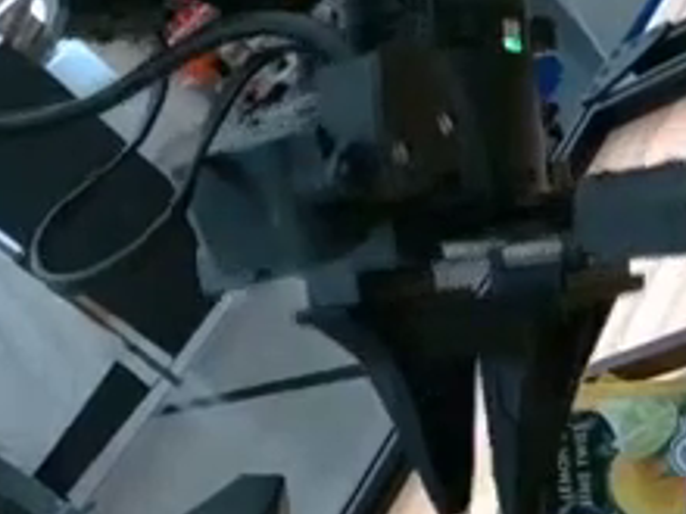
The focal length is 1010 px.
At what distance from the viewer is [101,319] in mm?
4599

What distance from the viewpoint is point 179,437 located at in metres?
4.34

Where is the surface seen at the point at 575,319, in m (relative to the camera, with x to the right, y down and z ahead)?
(0.066, 0.018, 0.281)

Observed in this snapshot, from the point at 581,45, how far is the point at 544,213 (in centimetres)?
285.8

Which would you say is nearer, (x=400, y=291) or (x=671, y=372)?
(x=400, y=291)

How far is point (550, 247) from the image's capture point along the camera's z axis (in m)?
0.25

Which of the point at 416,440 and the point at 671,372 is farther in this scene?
the point at 671,372

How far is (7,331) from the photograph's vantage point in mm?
4428

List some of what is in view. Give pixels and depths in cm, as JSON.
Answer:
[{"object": "yellow-green packet", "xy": [640, 456], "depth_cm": 33.7}]

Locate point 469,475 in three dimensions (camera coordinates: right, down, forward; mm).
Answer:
(39, 68, 306)

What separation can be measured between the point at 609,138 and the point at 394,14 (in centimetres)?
48.0

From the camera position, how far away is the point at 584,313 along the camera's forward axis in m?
0.28

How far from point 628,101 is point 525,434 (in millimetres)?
471

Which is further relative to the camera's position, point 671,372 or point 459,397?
point 671,372

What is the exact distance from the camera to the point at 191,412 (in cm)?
449.3

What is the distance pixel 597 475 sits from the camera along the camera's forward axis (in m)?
0.34

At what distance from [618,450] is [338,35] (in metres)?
0.17

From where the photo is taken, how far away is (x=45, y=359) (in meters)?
4.46
